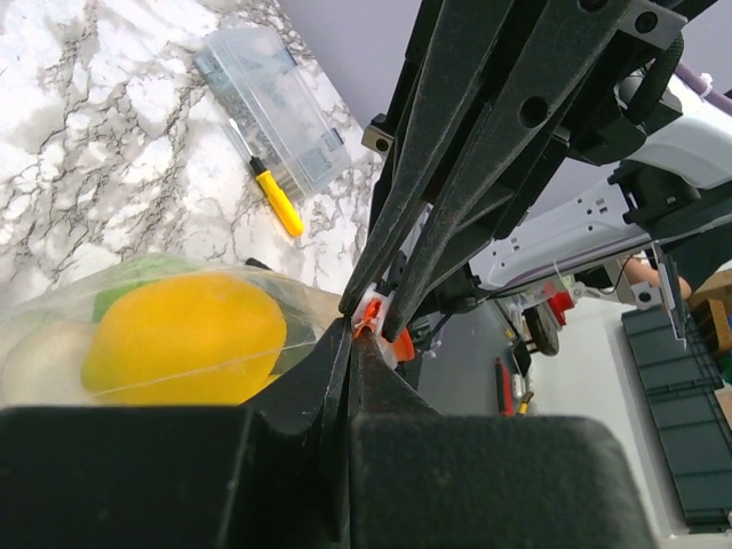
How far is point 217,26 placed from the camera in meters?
0.551

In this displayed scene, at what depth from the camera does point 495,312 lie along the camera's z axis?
1.102m

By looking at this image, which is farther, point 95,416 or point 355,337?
point 355,337

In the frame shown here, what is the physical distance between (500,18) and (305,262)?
16.90 inches

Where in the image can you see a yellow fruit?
(183, 337)

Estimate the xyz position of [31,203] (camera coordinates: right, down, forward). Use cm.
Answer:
(-23.2, -5.3, 30.4)

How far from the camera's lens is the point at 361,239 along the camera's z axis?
67.1cm

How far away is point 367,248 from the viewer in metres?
0.136

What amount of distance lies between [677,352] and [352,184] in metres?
2.295

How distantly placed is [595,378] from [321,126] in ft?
7.812

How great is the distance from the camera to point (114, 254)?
34.1 cm

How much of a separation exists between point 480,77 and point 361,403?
0.347 ft

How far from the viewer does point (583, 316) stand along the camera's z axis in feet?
8.996

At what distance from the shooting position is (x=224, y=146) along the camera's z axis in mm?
488

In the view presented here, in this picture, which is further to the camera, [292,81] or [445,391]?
[445,391]

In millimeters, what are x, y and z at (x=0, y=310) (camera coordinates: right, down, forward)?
(-225, 19, 270)

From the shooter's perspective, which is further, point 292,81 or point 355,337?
point 292,81

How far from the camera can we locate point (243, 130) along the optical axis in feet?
1.650
